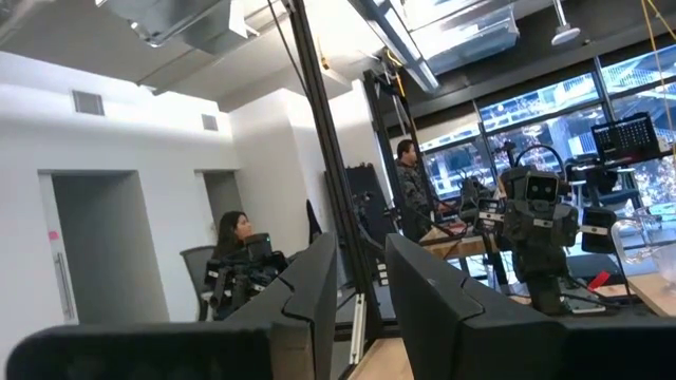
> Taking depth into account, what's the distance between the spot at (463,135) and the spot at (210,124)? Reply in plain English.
Around 344cm, point to point.
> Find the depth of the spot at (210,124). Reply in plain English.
Somewhere near 477cm.
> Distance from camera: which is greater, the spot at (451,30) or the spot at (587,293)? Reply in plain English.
I think the spot at (451,30).
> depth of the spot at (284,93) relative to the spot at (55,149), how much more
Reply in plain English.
156cm farther.
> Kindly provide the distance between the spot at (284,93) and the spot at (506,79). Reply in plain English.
Somewhere around 285cm.
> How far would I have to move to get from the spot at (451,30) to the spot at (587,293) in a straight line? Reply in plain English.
They're about 377cm apart.
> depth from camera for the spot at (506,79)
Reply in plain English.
The depth is 426cm.
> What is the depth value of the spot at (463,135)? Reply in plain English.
Close to 453cm.
